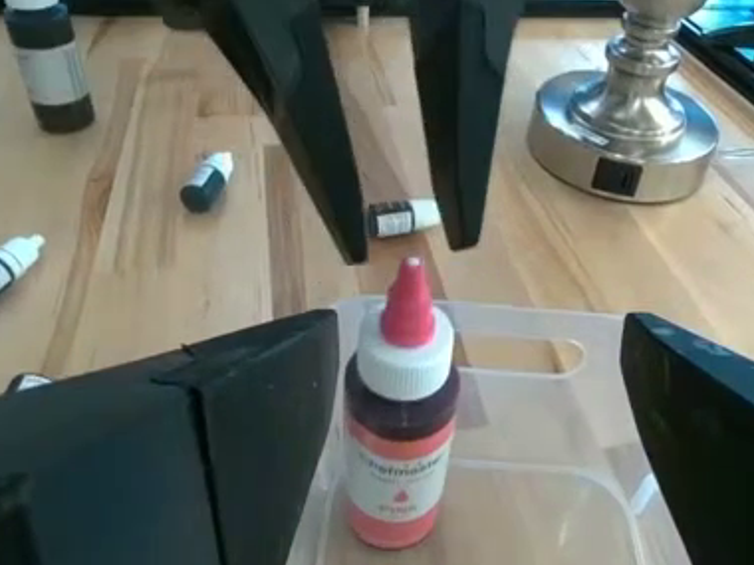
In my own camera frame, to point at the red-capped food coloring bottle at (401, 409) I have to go down.
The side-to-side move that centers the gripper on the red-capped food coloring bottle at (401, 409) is 1.8 cm to the left.
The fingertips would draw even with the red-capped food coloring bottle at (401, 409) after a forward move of 5.5 cm.
